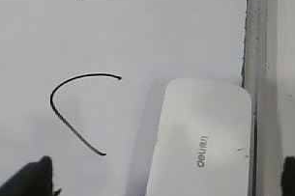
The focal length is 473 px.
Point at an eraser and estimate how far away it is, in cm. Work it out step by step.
Location: (197, 171)
Edges: (151, 166), (248, 182)
Apparent size = √((248 − 151)² + (182 − 166)²) = 98 px
Physical size ≈ 6.0 cm
Depth = focal length × physical size / apparent size = 473 × 6.0 / 98 = 29.0 cm
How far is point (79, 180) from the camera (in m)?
0.32
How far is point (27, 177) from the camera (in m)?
0.10
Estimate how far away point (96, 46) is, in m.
0.39
